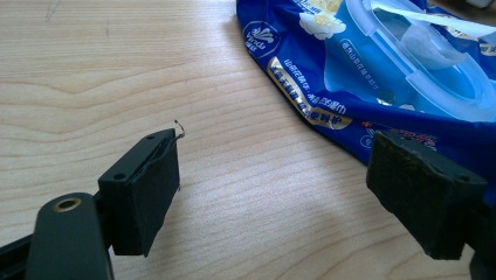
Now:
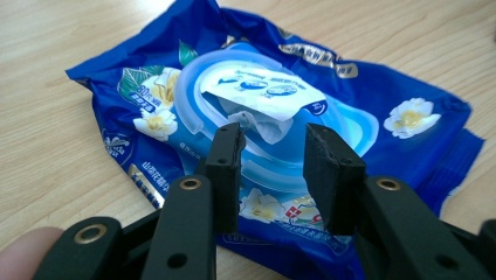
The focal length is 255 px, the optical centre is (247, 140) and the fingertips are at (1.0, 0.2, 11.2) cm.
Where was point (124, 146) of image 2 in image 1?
[266, 42]
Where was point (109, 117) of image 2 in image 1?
[271, 7]
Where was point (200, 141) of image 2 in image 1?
[365, 46]
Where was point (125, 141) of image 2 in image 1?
[270, 38]
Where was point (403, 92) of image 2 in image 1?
out of view
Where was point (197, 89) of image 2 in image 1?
[365, 5]
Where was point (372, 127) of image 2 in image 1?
out of view
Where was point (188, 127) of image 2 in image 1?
[361, 29]
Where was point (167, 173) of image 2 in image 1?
[307, 75]
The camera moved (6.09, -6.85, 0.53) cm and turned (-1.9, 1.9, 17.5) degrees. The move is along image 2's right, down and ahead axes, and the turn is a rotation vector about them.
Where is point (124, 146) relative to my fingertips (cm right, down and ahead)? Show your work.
Match in image 1: (266, 42)
Lens distortion: small
Corrected for the turn = (266, 42) rotated by (1.9, -1.9, -17.5) degrees = (226, 32)
Disparity in y = 32 − 146 = -114 px
Pixels from centre = 32 − 140 = -108 px
Depth = (focal length × move down − pixels from centre × move ahead) ÷ disparity = (255 × (-6.85) − (-108) × 0.53) ÷ (-114) = (-1746.75 − (-57.24)) ÷ (-114) = -1689.51 ÷ (-114) = 14.8 cm
Right of the camera = (x − centre x) × depth ÷ focal length = (124 − 247) × 14.8 ÷ 255 = -7.1 cm
Down from the camera = (y − centre y) × depth ÷ focal length = (146 − 140) × 14.8 ÷ 255 = 0.3 cm
Offset = (right, down, depth) − fingertips = (-7.1, 0.3, 14.8) − (1.0, 0.2, 11.2) = (-8.1, 0.1, 3.6) cm
Would closing now pinch that exact spot? no
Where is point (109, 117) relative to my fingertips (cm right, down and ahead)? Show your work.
Match in image 1: (271, 7)
Lens distortion: small
Corrected for the turn = (271, 7) rotated by (1.9, -1.9, -17.5) degrees = (220, -4)
Disparity in y = -4 − 117 = -121 px
Pixels from centre = -4 − 140 = -144 px
Depth = (focal length × move down − pixels from centre × move ahead) ÷ disparity = (255 × (-6.85) − (-144) × 0.53) ÷ (-121) = (-1746.75 − (-76.32)) ÷ (-121) = -1670.43 ÷ (-121) = 13.8 cm
Right of the camera = (x − centre x) × depth ÷ focal length = (109 − 247) × 13.8 ÷ 255 = -7.5 cm
Down from the camera = (y − centre y) × depth ÷ focal length = (117 − 140) × 13.8 ÷ 255 = -1.2 cm
Offset = (right, down, depth) − fingertips = (-7.5, -1.2, 13.8) − (1.0, 0.2, 11.2) = (-8.5, -1.4, 2.6) cm
Would closing now pinch that exact spot? no
